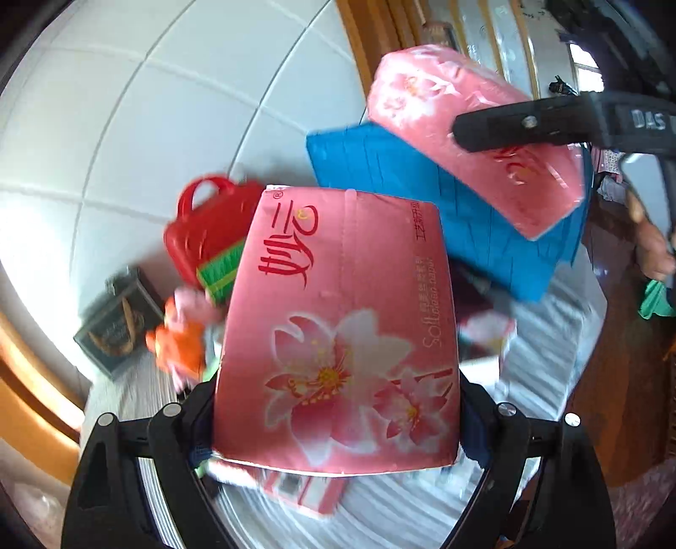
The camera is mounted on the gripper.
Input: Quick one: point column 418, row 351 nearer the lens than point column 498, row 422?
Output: Nope
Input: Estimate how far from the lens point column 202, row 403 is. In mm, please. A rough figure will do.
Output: 71 mm
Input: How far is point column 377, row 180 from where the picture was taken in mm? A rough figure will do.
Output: 455 mm
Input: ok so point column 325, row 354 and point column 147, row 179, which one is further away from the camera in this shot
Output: Point column 147, row 179
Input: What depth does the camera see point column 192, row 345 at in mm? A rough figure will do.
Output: 411 mm
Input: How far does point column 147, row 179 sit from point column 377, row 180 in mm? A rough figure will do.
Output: 599 mm
